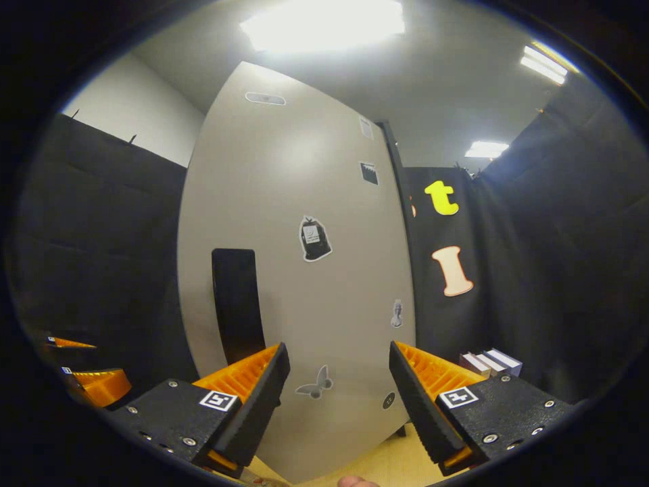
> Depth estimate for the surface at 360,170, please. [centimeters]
26.2
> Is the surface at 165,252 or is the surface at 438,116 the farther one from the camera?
surface at 438,116
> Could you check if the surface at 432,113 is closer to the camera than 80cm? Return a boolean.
false
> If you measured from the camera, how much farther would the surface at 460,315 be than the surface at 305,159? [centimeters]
48.2
